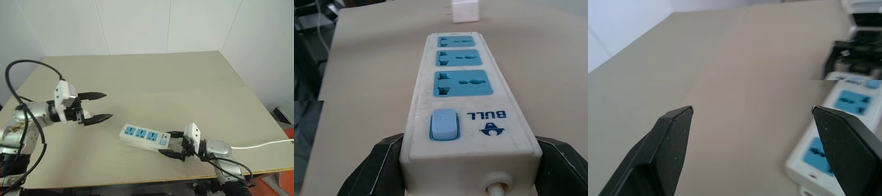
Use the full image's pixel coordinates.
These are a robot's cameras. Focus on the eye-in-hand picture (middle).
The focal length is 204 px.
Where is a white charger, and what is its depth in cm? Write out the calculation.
Location: (464, 9)
Edge pixels: (451, 10), (478, 10)
Span in the image = 478 - 451 = 27 px
True span ≈ 4.5 cm
Distance = focal length · true span / span in the image = 204 · 4.5 / 27 = 34.0 cm
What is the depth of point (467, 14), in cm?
34.3
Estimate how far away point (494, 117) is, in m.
0.093
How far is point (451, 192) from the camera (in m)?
0.085
